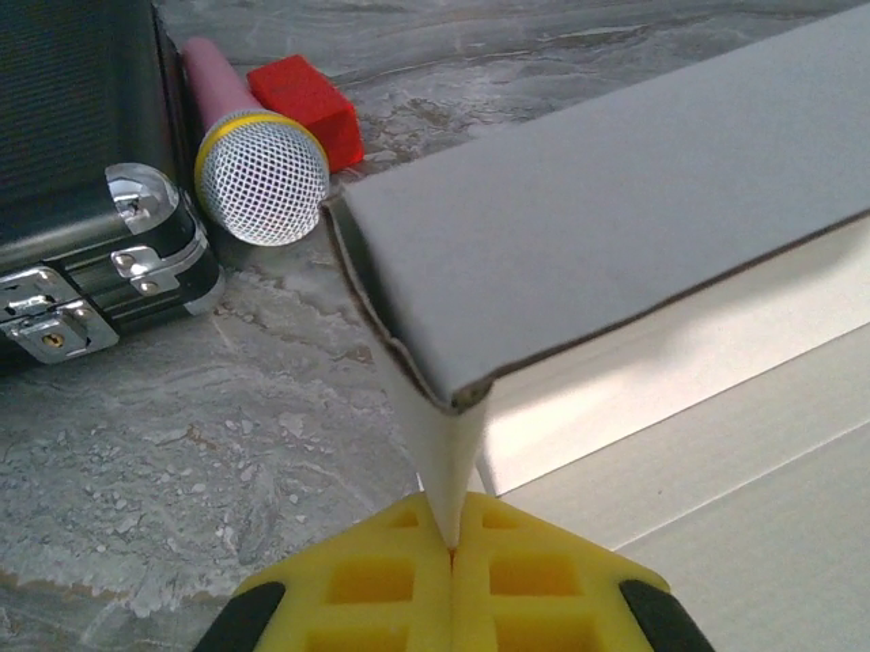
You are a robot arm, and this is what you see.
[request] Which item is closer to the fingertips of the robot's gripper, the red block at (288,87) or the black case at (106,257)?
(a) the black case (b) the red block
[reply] a
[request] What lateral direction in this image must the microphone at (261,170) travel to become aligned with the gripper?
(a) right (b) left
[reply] a
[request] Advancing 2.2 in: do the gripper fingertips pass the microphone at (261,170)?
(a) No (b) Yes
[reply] a
